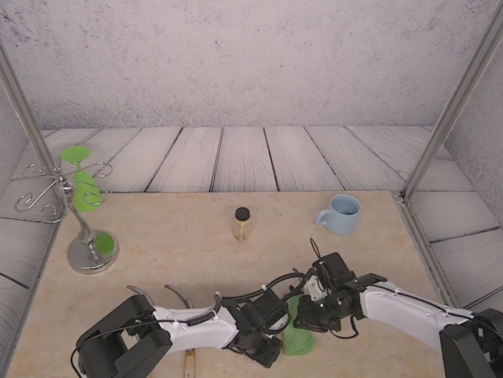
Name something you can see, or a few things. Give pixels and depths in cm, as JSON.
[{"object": "silver metal glass rack", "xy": [93, 252], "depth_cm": 107.6}, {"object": "small jar black lid", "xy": [241, 219], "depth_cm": 105.4}]
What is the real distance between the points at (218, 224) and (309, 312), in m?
0.444
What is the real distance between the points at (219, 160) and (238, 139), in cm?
9.8
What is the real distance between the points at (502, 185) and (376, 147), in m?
0.356
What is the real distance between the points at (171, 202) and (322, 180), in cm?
51.9
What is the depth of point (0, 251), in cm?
91.3
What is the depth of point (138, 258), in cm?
107.6
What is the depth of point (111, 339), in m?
0.510
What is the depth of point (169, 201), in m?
1.232
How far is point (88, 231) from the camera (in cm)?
99.4
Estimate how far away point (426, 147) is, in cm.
111.9
